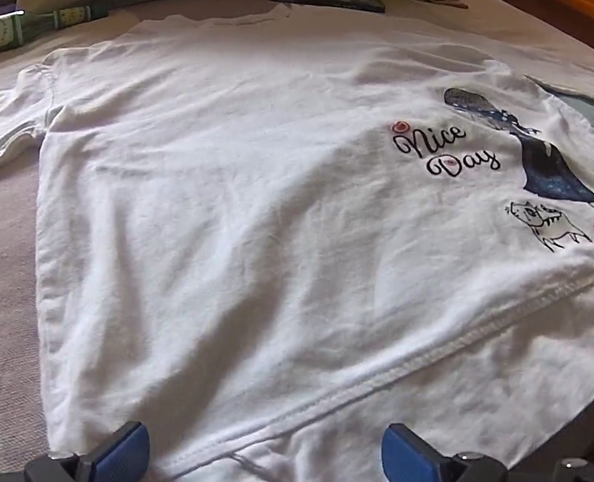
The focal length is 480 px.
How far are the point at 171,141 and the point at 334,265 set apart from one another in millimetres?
145

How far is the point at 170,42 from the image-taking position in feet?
1.443

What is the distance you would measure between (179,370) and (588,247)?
24.4 cm

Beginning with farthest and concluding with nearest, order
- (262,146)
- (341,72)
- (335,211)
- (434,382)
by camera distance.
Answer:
1. (341,72)
2. (262,146)
3. (335,211)
4. (434,382)

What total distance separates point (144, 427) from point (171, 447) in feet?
0.087

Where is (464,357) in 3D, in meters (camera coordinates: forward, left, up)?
(0.191, -0.072, -0.047)

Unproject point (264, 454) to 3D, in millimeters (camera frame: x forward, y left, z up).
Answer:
(152, 11, -73)

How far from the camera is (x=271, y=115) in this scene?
329mm

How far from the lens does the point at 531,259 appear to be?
0.240m

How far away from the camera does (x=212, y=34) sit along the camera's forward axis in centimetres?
45.9

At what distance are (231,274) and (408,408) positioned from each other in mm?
95

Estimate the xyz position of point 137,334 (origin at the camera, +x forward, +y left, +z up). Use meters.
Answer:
(0.184, 0.065, -0.037)

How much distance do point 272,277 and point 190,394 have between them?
0.067 metres

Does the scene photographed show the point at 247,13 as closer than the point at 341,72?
No

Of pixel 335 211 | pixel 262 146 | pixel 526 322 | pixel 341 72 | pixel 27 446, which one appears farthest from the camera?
pixel 341 72

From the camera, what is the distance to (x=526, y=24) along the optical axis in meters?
0.692

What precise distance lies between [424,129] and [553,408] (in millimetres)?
212

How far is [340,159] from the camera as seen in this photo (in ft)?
0.941

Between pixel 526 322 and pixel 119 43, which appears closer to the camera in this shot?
pixel 526 322

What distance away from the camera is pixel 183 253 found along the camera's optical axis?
0.219 metres

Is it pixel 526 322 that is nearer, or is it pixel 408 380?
pixel 408 380

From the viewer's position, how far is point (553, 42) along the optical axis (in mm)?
622

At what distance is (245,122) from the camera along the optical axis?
32.2 cm
